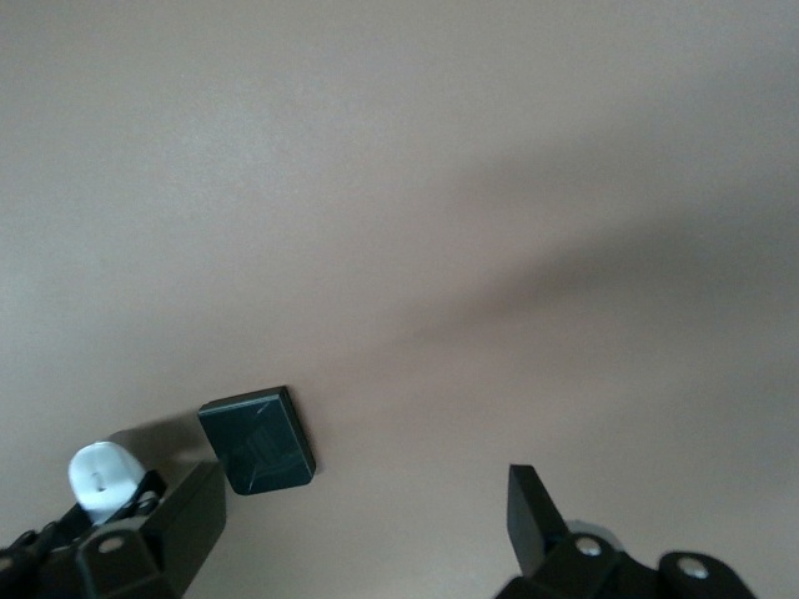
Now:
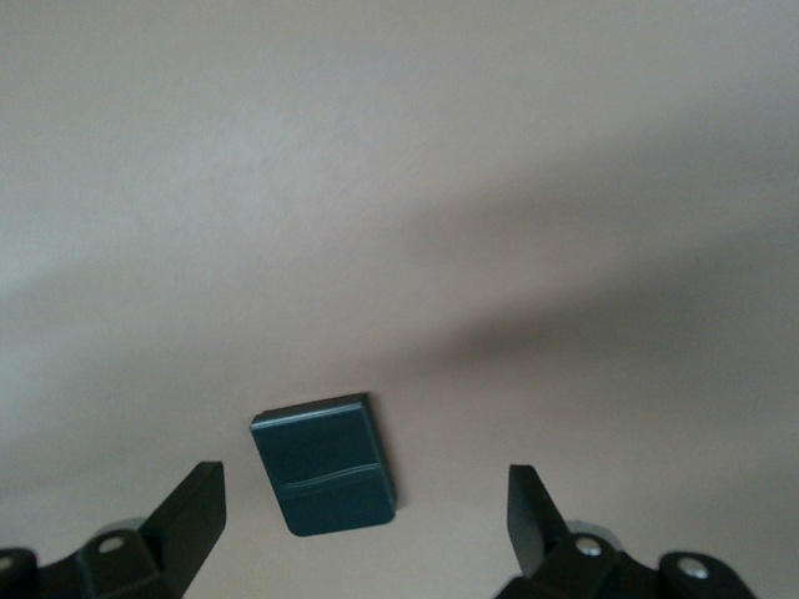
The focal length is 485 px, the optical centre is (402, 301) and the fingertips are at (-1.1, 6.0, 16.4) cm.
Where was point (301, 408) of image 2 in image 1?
[237, 398]
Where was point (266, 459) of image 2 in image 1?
[211, 438]
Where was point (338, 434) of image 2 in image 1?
[265, 419]
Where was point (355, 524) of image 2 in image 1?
[282, 486]
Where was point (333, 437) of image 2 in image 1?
[261, 420]
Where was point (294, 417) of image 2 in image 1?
[232, 405]
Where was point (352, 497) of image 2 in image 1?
[279, 466]
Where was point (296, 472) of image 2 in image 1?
[235, 447]
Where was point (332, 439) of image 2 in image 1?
[261, 422]
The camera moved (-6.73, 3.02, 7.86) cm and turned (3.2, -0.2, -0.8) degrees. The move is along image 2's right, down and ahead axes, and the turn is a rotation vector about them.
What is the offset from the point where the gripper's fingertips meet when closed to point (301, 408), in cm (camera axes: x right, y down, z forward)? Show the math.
In image 1: (237, 398)
Lens distortion: small
Corrected for the turn = (237, 398) rotated by (-3.2, 0.2, 0.8) degrees = (235, 424)
Disparity in x = 235 - 301 = -66 px
Pixels from centre = 235 - 402 = -167 px
Depth = (focal length * move right - pixels from centre * move ahead) / disparity = (485 * (-6.73) - (-167) * 7.86) / (-66) = (-3264.05 - (-1312.62)) / (-66) = -1951.43 / (-66) = 29.6 cm
Right of the camera = (x - centre x) * depth / focal length = (301 - 402) * 29.6 / 485 = -6.2 cm
Down from the camera = (y - centre y) * depth / focal length = (408 - 301) * 29.6 / 485 = 6.5 cm
Offset = (right, down, depth) - fingertips = (-6.2, 6.5, 29.6) - (-1.1, 6.0, 16.4) = (-5.1, 0.5, 13.2) cm
Between the fingers? no
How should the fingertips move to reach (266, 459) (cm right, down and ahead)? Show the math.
In image 1: (211, 438)
Lens distortion: small
Corrected for the turn = (211, 438) rotated by (-3.2, 0.2, 0.8) degrees = (208, 465)
Disparity in x = 208 - 266 = -58 px
Pixels from centre = 208 - 402 = -194 px
Depth = (focal length * move right - pixels from centre * move ahead) / disparity = (485 * (-6.73) - (-194) * 7.86) / (-58) = (-3264.05 - (-1524.84)) / (-58) = -1739.21 / (-58) = 30.0 cm
Right of the camera ≈ -8.5 cm
Down from the camera ≈ 9.9 cm
Offset = (right, down, depth) - fingertips = (-8.5, 9.9, 30.0) - (-1.1, 6.0, 16.4) = (-7.4, 3.9, 13.6) cm
Between the fingers? no
